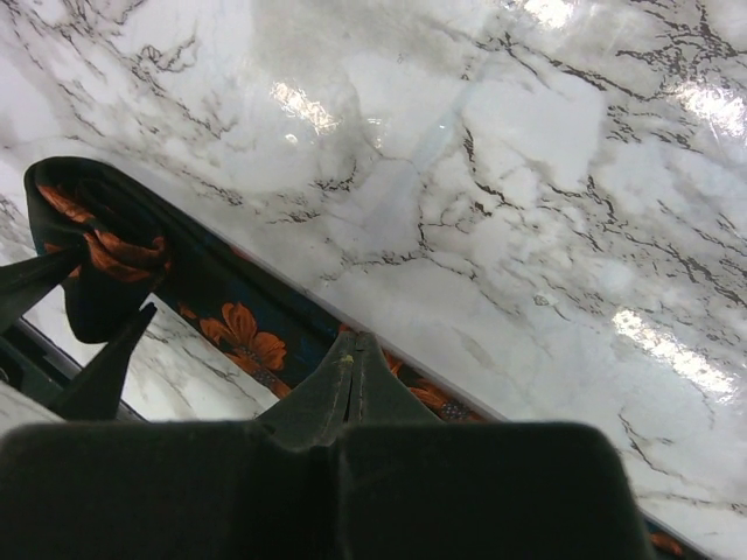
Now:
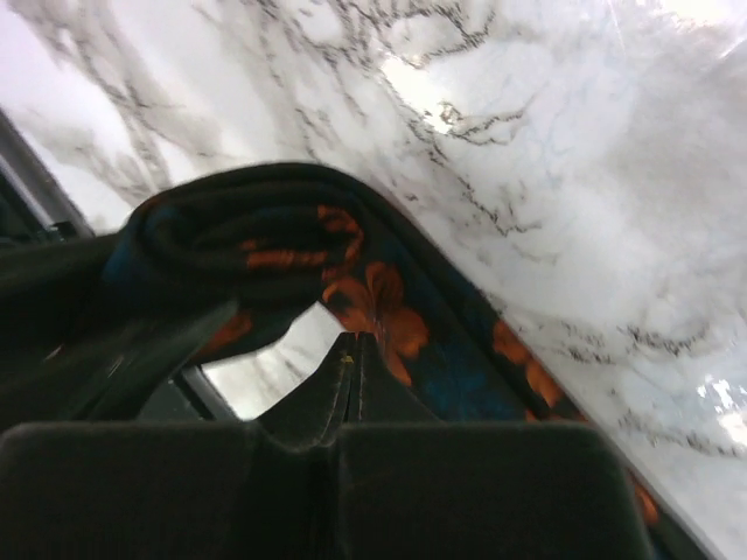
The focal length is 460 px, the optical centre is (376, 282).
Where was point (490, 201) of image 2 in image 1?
[201, 113]
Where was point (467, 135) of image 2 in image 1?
[169, 67]
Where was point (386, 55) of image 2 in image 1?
[99, 20]
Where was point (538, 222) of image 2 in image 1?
[234, 118]
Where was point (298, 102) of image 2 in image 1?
[57, 77]
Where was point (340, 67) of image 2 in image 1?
[74, 39]
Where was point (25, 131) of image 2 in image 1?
out of view
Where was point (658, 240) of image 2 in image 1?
[303, 105]
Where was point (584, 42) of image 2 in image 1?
out of view
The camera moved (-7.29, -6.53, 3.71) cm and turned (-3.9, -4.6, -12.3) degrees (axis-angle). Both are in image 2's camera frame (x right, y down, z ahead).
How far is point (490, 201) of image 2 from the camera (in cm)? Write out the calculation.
Same point in image 1: (201, 113)
Lens distortion: small
Corrected for the turn = (201, 113) rotated by (3.9, 4.6, 12.3) degrees = (280, 51)
Parallax in x = 280 - 490 = -210 px
Pixels from centre = 280 - 376 = -96 px
Depth = (focal length * move right - pixels from centre * move ahead) / parallax = (460 * (-7.29) - (-96) * 3.71) / (-210) = (-3353.4 - (-356.16)) / (-210) = -2997.24 / (-210) = 14.3 cm
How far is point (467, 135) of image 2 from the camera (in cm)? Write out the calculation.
Same point in image 1: (169, 67)
Lens distortion: small
Corrected for the turn = (169, 67) rotated by (3.9, 4.6, 12.3) degrees = (258, -2)
Parallax in x = 258 - 467 = -209 px
Pixels from centre = 258 - 376 = -118 px
Depth = (focal length * move right - pixels from centre * move ahead) / parallax = (460 * (-7.29) - (-118) * 3.71) / (-209) = (-3353.4 - (-437.78)) / (-209) = -2915.62 / (-209) = 14.0 cm
